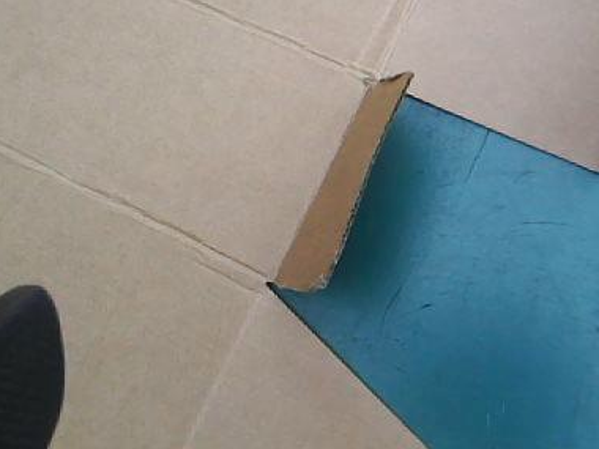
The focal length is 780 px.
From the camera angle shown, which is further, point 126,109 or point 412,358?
point 126,109

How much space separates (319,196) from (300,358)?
6.7 centimetres

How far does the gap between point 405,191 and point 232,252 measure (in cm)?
7.9

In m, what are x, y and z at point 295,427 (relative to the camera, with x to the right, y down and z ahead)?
(-0.001, 0.081, 0.325)

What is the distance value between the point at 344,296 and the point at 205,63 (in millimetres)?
124

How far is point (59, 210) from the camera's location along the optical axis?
1.183ft

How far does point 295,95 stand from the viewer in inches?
13.58

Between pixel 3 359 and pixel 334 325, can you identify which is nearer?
pixel 3 359

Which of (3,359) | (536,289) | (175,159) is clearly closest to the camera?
(3,359)

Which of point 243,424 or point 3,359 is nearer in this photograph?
point 3,359

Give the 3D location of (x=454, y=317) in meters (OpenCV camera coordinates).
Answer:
(0.063, 0.037, 0.318)

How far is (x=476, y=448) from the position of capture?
31.0cm

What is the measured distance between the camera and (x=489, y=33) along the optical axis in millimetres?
330

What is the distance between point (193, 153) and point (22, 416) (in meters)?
0.243

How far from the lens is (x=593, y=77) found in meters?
0.317

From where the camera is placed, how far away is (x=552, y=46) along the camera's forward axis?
32.3 centimetres

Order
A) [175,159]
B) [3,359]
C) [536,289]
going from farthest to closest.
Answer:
1. [175,159]
2. [536,289]
3. [3,359]

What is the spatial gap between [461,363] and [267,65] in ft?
0.504

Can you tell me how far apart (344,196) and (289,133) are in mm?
65

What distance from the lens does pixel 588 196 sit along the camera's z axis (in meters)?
0.312

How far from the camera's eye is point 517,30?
12.88 inches

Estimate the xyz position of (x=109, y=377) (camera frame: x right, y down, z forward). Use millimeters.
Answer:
(-79, 63, 345)

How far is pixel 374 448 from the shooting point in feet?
1.042
